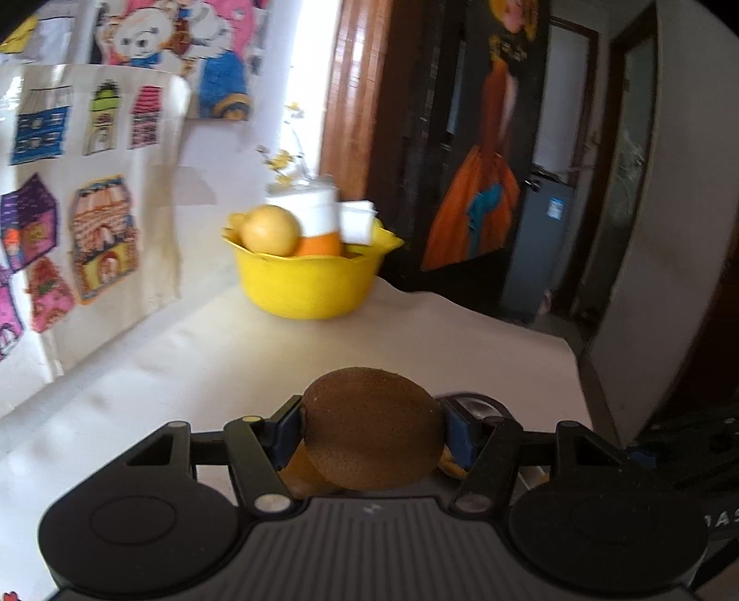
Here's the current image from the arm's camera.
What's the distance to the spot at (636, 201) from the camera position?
44.4 inches

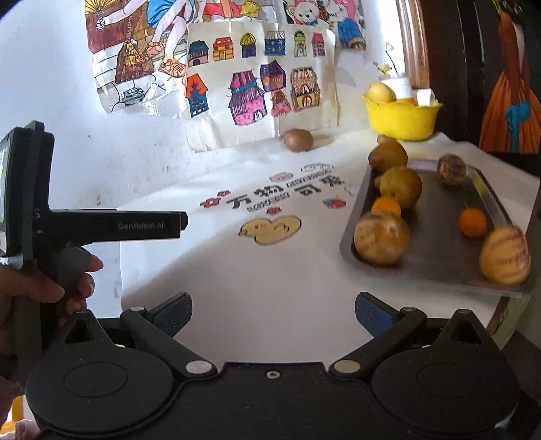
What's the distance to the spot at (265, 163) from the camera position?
18.7 inches

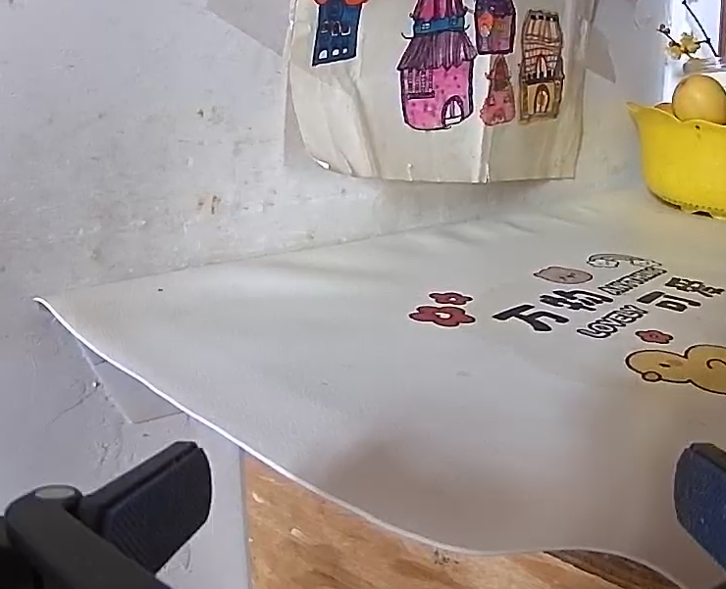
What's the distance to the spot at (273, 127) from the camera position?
16.6 inches

